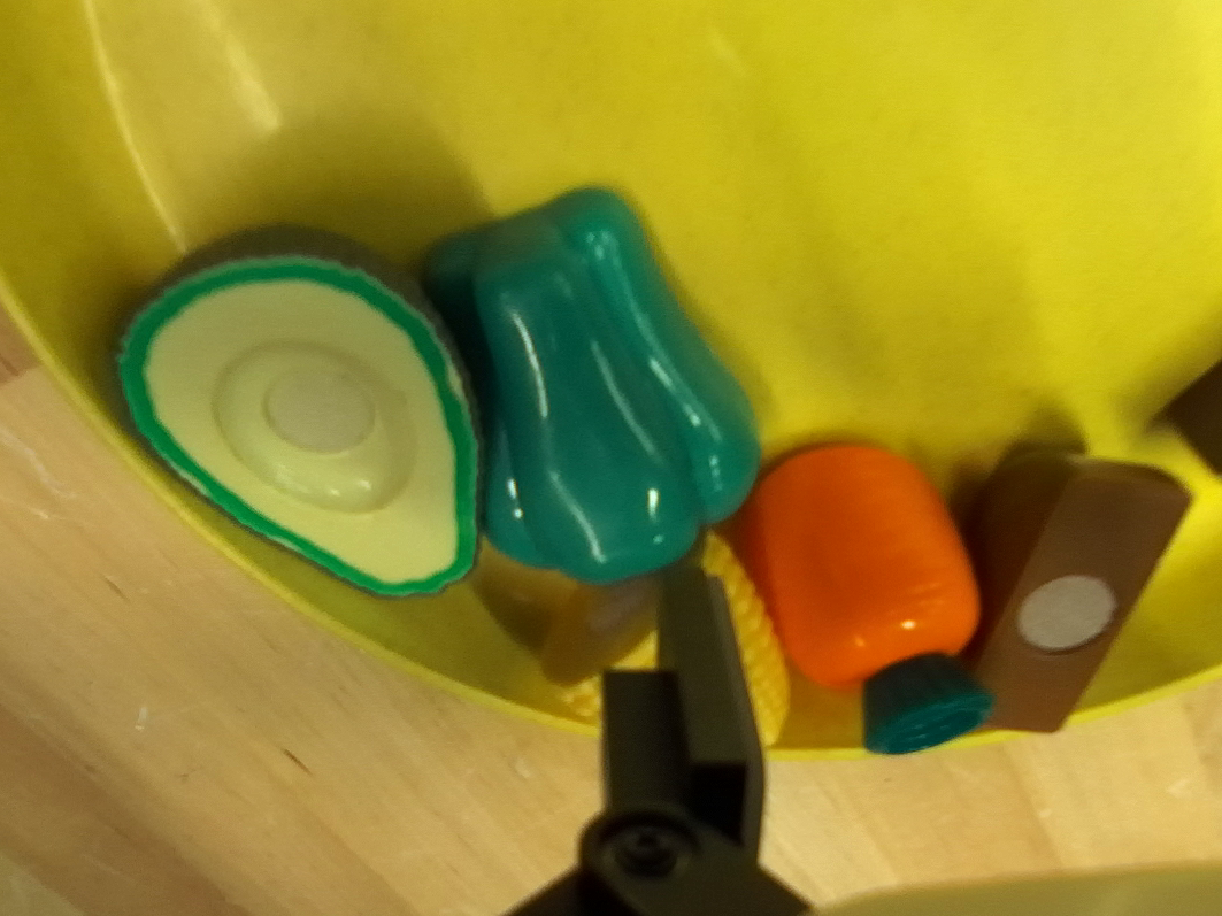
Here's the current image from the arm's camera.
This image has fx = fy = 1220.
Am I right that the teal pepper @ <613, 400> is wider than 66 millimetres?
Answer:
nope
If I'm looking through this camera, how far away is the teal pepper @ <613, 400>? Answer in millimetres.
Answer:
179
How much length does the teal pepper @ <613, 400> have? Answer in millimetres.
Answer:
57
